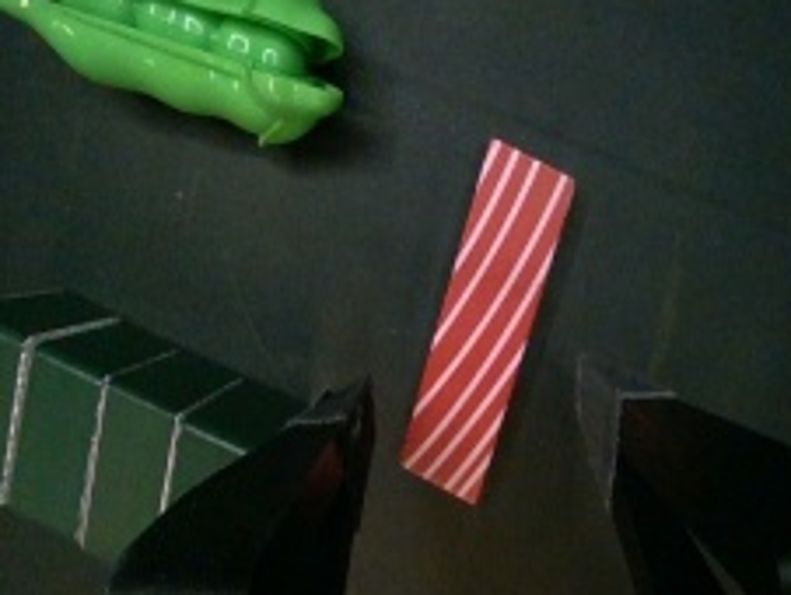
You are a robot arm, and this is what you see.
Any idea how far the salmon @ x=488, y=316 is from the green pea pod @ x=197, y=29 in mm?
Approximately 87 mm

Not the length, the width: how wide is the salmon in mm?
Approximately 24 mm

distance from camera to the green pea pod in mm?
Approximately 129 mm

